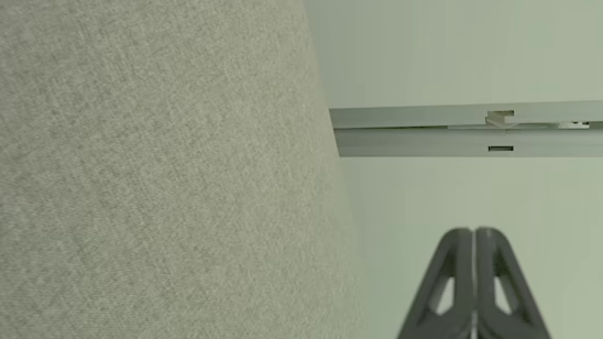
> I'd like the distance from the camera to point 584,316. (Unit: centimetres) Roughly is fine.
Approximately 77 cm
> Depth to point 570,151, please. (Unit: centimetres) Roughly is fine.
Approximately 65 cm
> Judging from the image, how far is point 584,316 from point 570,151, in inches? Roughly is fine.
Approximately 12 in
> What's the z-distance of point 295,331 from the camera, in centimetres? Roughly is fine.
Approximately 33 cm
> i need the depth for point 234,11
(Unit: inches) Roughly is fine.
Approximately 12 in
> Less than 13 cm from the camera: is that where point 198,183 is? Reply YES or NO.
NO
